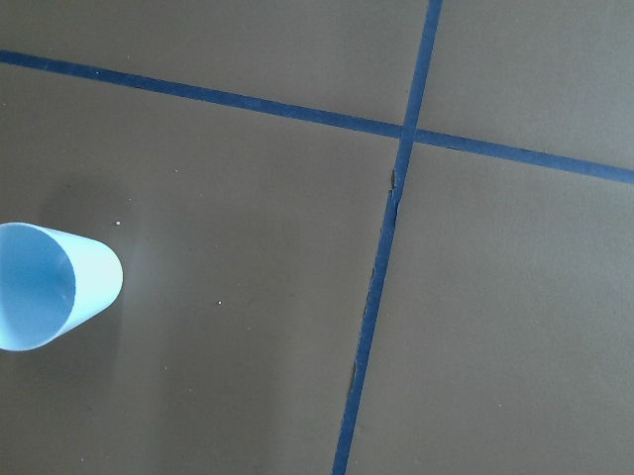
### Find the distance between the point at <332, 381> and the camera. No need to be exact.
14 in

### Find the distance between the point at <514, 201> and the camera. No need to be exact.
14 in

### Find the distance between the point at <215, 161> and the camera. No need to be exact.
14 in

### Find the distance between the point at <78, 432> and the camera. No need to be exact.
14 in

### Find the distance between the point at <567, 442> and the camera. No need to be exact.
14 in

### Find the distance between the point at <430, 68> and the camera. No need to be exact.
14 in

